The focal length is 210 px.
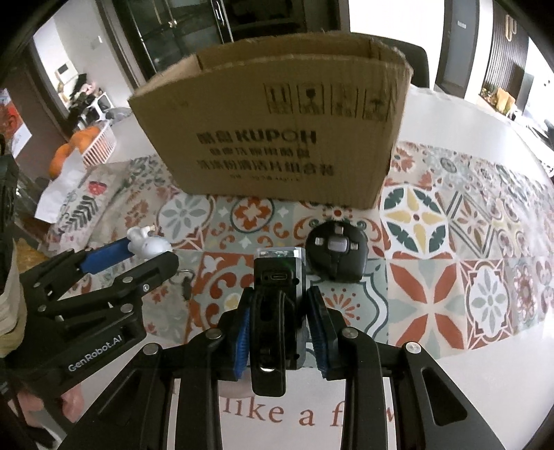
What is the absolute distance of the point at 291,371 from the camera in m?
0.15

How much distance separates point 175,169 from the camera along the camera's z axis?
21.2 cm

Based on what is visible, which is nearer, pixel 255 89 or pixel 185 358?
pixel 185 358

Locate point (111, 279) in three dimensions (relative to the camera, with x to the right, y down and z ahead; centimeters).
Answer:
(-22.6, 5.5, 21.7)

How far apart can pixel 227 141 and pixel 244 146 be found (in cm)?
1.6

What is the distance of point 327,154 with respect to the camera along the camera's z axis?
6.15 inches

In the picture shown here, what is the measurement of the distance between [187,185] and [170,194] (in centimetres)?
4.8

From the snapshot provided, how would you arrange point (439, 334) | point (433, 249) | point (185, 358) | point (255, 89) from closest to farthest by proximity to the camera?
point (185, 358) → point (255, 89) → point (439, 334) → point (433, 249)

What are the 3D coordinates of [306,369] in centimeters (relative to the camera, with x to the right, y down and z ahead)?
(2.2, 10.7, 15.0)

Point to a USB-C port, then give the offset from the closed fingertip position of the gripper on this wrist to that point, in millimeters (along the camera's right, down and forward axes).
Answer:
(278, 277), offset (-2, -17, -20)

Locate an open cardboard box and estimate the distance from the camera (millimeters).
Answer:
(277, 131), 146 millimeters

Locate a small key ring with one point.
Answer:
[185, 280]

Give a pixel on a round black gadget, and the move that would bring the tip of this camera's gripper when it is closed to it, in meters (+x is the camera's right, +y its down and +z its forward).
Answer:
(337, 254), offset (0.045, -0.024, 0.037)

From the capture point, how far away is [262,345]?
0.271ft

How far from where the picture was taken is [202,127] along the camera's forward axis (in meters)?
0.15

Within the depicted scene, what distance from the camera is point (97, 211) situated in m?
0.26

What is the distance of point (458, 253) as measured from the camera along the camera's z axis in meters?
0.17

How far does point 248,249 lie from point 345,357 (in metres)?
0.16

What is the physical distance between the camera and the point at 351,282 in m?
0.17

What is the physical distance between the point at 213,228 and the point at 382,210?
7.28 inches

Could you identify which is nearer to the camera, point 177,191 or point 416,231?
point 416,231

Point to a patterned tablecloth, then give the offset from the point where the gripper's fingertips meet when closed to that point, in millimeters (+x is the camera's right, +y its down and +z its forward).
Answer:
(432, 221), offset (169, -55, 65)
